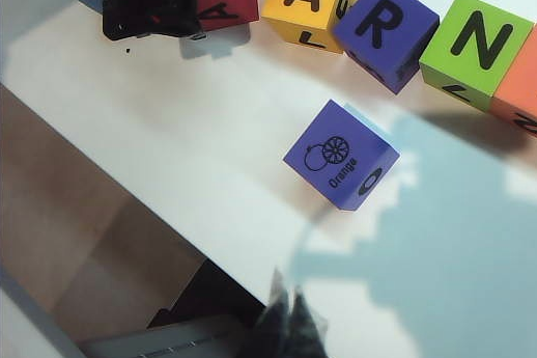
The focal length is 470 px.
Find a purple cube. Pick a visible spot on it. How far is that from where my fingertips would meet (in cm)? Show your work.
Where the fingertips would meet: at (289, 305), depth ≈ 9.6 cm
Purple cube: at (388, 27), depth ≈ 31.2 cm
Ahead = object depth - fingertip depth = 31.2 - 9.6 = 21.6 cm
Right of the fingertips ≈ 4.5 cm
Down from the fingertips ≈ -10.0 cm
Distance = √(ahead² + right² + down²) = √(21.6² + 4.5² + (-10.0)²) = 24.2 cm
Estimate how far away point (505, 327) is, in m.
0.310
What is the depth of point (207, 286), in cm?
114.4
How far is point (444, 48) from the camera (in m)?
0.301
